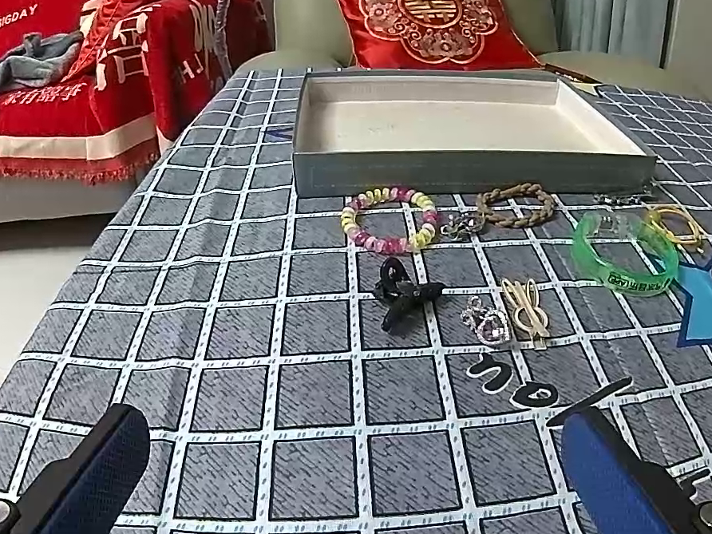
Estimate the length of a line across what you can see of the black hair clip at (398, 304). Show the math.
True span ≈ 2.8 cm
Edges: (384, 330), (411, 281)
Apparent span = √((411 − 384)² + (330 − 281)²) = 56 px
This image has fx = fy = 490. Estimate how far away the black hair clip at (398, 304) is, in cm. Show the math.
Depth = focal length × true span ÷ apparent span = 490 × 2.8 ÷ 56 = 24.5 cm
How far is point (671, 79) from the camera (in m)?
0.882
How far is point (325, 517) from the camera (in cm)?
16.8
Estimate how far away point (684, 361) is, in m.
0.217
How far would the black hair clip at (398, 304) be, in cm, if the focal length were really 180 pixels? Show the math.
Depth = focal length × true span ÷ apparent span = 180 × 2.8 ÷ 56 = 9.0 cm
